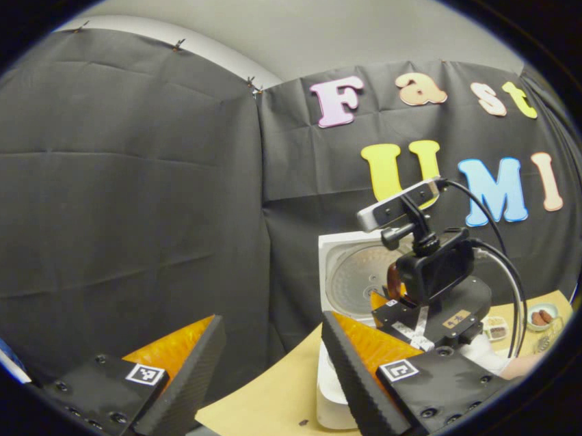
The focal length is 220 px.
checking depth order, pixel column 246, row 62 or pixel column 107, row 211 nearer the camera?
pixel column 107, row 211

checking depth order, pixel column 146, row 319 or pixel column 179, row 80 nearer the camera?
pixel column 146, row 319

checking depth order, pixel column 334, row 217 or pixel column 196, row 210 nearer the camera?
pixel column 196, row 210

